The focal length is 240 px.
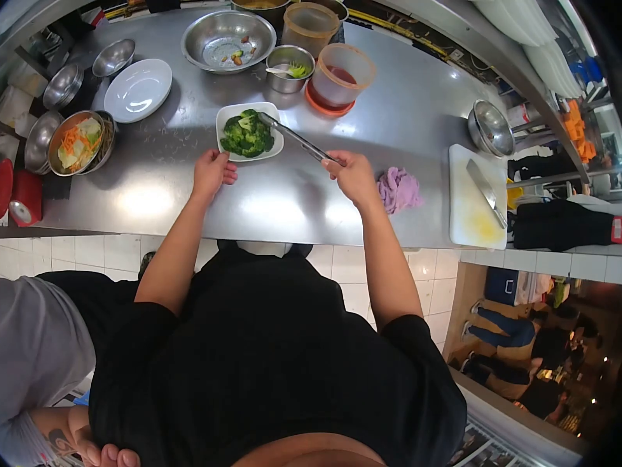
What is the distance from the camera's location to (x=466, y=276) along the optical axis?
2009mm

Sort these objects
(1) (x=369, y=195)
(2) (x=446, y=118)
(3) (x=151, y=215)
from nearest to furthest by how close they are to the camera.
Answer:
(1) (x=369, y=195)
(3) (x=151, y=215)
(2) (x=446, y=118)

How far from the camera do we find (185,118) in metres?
0.49

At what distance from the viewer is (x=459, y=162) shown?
0.70m

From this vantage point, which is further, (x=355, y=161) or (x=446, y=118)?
(x=446, y=118)

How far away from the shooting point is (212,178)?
1.423 ft

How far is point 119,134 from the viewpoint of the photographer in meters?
0.44

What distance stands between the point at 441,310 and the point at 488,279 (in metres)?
0.99

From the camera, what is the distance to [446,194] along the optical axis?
0.70 m

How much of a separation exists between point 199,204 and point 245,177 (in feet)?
0.52

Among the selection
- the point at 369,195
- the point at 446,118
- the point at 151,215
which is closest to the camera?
the point at 369,195

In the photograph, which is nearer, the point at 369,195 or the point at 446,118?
the point at 369,195

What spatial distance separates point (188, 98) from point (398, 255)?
62.3cm

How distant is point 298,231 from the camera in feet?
2.01

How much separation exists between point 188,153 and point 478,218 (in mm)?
953

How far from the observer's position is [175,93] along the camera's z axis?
48.1cm

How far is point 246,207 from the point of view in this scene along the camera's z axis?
21.39 inches

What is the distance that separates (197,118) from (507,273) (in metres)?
2.93

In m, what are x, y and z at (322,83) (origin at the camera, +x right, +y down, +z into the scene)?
(0.038, -0.383, 0.527)

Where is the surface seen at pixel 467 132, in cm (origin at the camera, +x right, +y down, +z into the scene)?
(65.2, -40.8, 75.8)

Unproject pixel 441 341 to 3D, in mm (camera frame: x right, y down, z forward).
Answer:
(1290, 1036, 1902)

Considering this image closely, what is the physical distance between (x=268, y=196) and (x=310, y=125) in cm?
28.9
